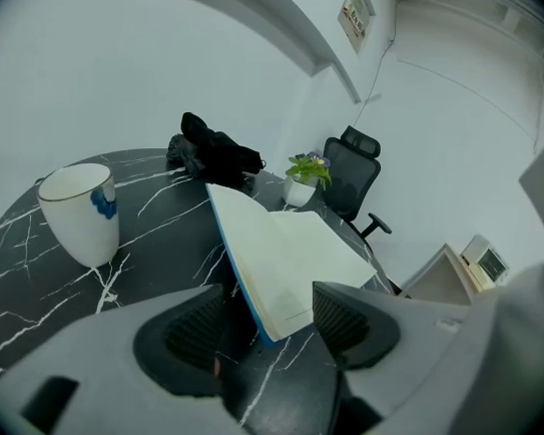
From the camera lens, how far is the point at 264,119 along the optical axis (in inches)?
30.38

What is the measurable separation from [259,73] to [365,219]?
4.920 ft

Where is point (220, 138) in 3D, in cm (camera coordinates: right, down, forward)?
(-14.8, -23.0, 39.6)

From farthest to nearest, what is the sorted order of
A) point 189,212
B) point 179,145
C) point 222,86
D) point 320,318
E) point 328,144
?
1. point 328,144
2. point 222,86
3. point 179,145
4. point 189,212
5. point 320,318

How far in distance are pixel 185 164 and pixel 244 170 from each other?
19.0 cm

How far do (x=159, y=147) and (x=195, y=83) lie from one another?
0.295 metres

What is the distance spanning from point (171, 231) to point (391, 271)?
1.881 metres

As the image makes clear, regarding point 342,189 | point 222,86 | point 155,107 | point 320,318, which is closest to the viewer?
point 320,318

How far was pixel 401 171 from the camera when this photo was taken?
3.619ft

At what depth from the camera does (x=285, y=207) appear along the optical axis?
1.239 feet

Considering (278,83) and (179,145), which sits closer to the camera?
(179,145)

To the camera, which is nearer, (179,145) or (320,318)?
(320,318)

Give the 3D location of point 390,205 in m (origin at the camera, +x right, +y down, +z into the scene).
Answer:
(1.121, -0.101, 1.233)

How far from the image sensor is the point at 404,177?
1.097m

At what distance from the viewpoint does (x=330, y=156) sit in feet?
3.470

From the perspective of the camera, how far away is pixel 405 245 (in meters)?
1.196

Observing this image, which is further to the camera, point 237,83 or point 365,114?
point 365,114

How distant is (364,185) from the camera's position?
1112 millimetres

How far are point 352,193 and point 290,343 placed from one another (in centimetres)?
122.9

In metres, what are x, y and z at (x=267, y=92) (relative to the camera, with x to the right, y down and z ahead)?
(-0.016, -0.668, 0.667)

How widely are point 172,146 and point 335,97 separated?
116.9cm

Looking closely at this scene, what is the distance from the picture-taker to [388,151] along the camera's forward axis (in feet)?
3.708

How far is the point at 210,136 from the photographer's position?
0.340m
